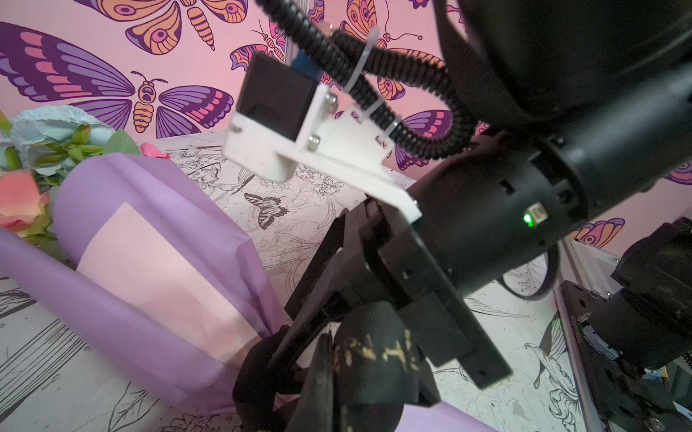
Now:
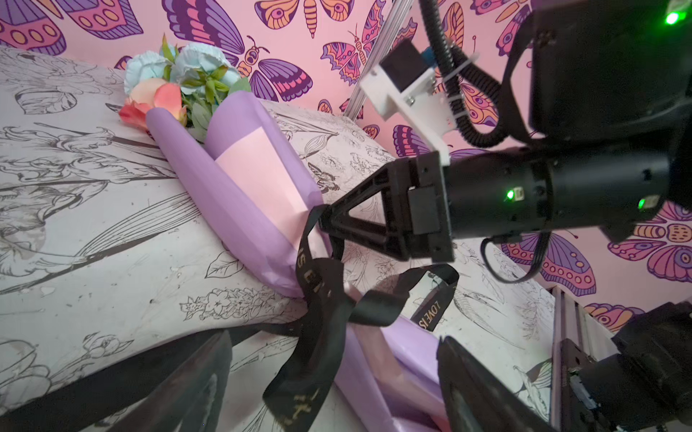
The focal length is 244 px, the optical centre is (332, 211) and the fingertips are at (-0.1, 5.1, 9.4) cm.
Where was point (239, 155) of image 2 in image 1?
[107, 248]
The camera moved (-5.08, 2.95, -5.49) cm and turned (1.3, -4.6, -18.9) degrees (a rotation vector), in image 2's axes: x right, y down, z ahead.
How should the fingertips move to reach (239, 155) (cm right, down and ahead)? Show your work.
In image 1: (107, 248)
Lens distortion: small
Without the rotation = (107, 248) rotated by (-1.3, 4.6, 18.9) degrees = (140, 184)
Shift in x = 140 - 239 = -99 px
Pixels from centre = 140 - 332 = -192 px
Depth = (focal length * move right - pixels from centre * move ahead) / shift = (244 * (-5.08) - (-192) * (-5.49)) / (-99) = (-1239.52 - 1054.08) / (-99) = -2293.6 / (-99) = 23.2 cm
Right of the camera ≈ -8.8 cm
Down from the camera ≈ -4.9 cm
From the fingertips = (right, down, depth) - fingertips = (-8.8, -4.9, 23.2) - (-0.1, 5.1, 9.4) = (-8.7, -10.0, 13.8) cm
Between the fingers? no
